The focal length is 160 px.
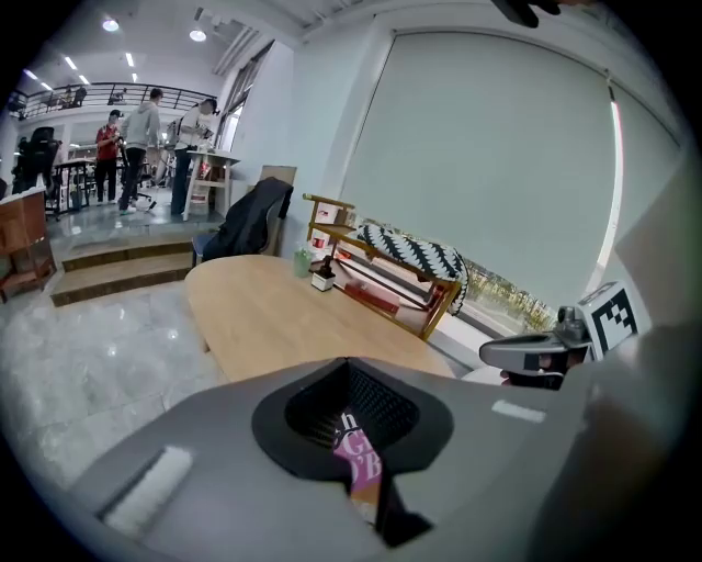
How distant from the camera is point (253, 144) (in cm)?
149.4

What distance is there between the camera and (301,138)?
106.2cm

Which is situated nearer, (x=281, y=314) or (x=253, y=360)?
(x=253, y=360)

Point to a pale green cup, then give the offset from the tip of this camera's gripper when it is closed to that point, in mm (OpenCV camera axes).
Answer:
(302, 265), offset (-192, -108, 547)

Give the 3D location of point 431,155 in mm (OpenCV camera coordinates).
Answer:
(494, -724, 774)

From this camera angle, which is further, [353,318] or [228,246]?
[228,246]

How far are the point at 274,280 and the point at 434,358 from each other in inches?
24.71

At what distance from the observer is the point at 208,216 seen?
64.04 inches

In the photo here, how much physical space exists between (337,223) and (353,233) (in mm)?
694

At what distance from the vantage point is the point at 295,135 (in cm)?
109.3

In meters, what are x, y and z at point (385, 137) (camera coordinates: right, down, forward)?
(0.257, -0.948, 0.897)

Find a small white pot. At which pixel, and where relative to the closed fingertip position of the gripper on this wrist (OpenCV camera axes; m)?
(320, 281), offset (-0.109, -0.042, 0.512)

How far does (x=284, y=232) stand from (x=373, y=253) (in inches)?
41.50

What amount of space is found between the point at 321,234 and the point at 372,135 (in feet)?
2.655

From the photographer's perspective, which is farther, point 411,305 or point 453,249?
point 411,305

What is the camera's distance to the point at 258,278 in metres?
0.580

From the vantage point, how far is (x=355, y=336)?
0.467 metres

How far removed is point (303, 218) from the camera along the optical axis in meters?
1.194

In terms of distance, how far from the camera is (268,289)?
1.769 feet
